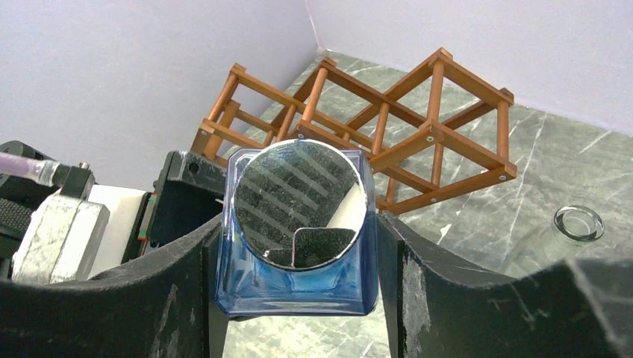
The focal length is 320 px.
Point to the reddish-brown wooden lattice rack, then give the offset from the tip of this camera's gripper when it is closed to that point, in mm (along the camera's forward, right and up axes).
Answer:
(431, 134), offset (191, 121, 64)

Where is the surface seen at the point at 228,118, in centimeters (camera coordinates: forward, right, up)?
(55.2, -15.9, 10.0)

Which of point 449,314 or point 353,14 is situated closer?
point 449,314

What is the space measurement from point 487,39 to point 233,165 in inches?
22.81

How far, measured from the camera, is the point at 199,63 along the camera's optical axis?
655mm

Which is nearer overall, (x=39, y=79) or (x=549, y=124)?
(x=39, y=79)

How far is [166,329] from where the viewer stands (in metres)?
0.075

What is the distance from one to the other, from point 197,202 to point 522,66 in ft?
1.864

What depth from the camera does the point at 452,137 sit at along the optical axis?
343mm

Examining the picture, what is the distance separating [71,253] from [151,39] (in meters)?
0.540

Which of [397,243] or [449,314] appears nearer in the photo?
[449,314]

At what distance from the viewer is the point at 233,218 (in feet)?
0.362

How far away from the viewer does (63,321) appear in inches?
1.94

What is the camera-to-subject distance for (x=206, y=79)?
682mm

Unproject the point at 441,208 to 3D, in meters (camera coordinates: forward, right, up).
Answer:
(0.533, 0.196, -0.051)

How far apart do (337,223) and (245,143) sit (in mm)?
390

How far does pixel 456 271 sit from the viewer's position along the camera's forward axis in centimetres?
7.6

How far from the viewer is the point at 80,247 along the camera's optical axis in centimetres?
15.4
